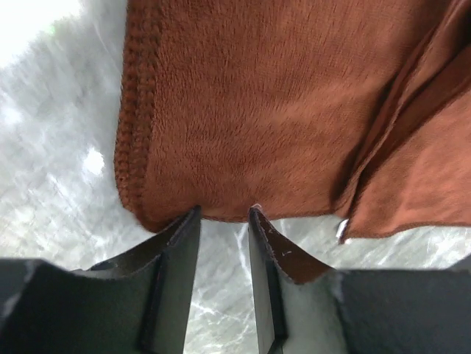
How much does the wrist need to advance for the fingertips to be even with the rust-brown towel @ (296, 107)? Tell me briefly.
Approx. 3 cm.
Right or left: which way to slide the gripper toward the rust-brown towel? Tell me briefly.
Confirmed: right.
